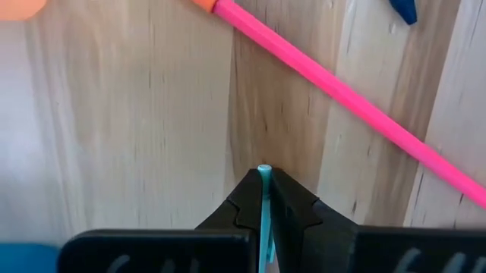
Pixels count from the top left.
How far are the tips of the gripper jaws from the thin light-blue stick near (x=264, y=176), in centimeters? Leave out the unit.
1.0
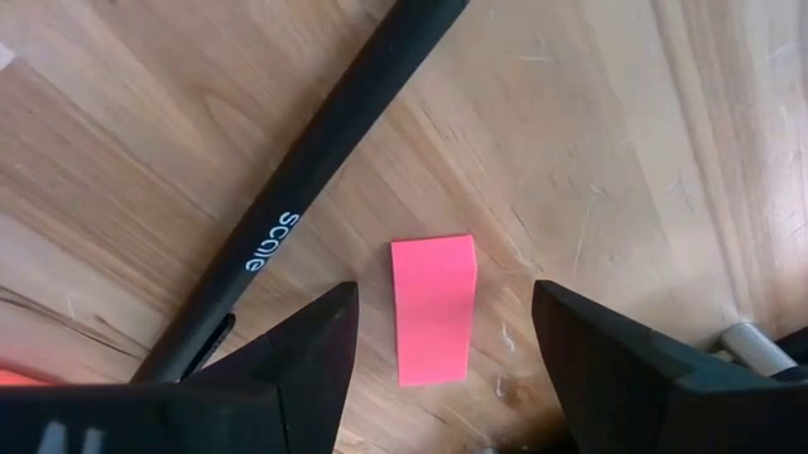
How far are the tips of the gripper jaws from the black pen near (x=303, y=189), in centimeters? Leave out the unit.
4.9
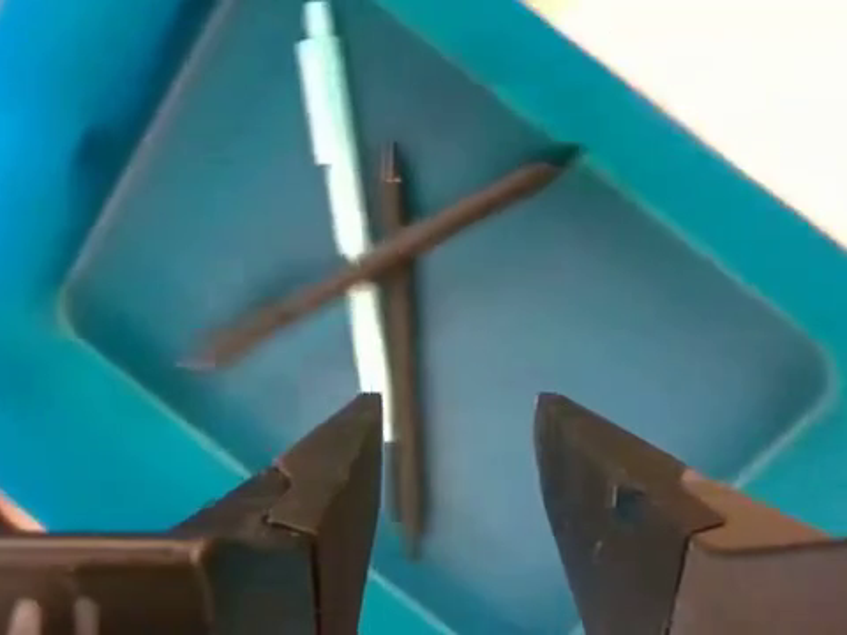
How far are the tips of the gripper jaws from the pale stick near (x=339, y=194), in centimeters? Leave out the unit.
11.2
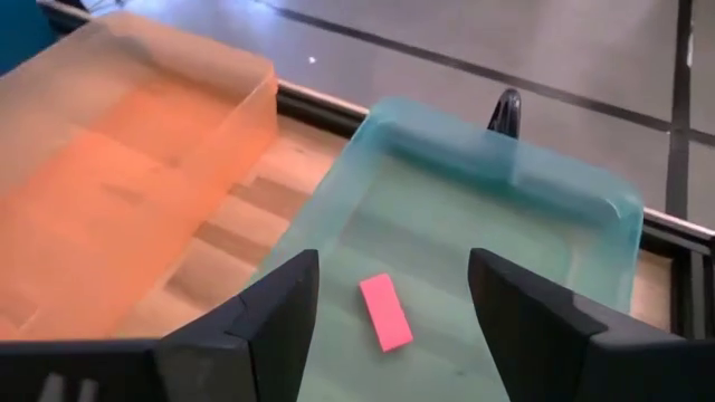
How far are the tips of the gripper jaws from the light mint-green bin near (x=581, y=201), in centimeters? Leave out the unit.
21.2
